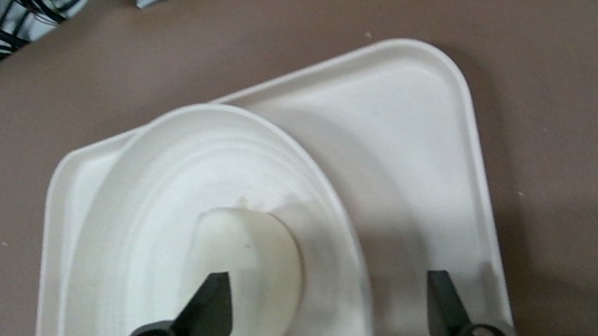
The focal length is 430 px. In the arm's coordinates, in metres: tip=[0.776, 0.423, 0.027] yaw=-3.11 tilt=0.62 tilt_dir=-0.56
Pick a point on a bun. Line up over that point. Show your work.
Bun: pixel (247, 265)
Going straight down, the gripper lands at: (354, 281)
Offset right in the picture ≈ -0.034 m
Offset up in the picture ≈ 0.007 m
Picture right, in the arm's axes = (cos(yaw), sin(yaw)) = (cos(-3.11), sin(-3.11)) = (-1.000, -0.032)
Picture up, in the arm's axes = (-sin(yaw), cos(yaw)) = (0.032, -1.000)
Move = offset right × picture right + offset up × picture up = -0.034 × (-1.000, -0.032) + 0.007 × (0.032, -1.000) = (0.034, -0.006) m
Target = tip + move = (0.776, 0.423) + (0.034, -0.006) = (0.810, 0.417) m
Length of the move = √(0.034² + (-0.006)²) = 0.035 m
Lined up already (within 0.02 m)? 0.035 ≥ 0.02, so no
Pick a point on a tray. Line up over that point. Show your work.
Tray: pixel (427, 112)
Going straight down, the gripper lands at: (354, 281)
Offset right in the picture ≈ 0.035 m
Offset up in the picture ≈ 0.068 m
Picture right, in the arm's axes = (cos(yaw), sin(yaw)) = (cos(-3.11), sin(-3.11)) = (-1.000, -0.032)
Picture up, in the arm's axes = (-sin(yaw), cos(yaw)) = (0.032, -1.000)
Move = offset right × picture right + offset up × picture up = 0.035 × (-1.000, -0.032) + 0.068 × (0.032, -1.000) = (-0.033, -0.069) m
Target = tip + move = (0.776, 0.423) + (-0.033, -0.069) = (0.743, 0.354) m
Length of the move = √((-0.033)² + (-0.069)²) = 0.076 m
Lined up already (within 0.02 m)? 0.076 ≥ 0.02, so no
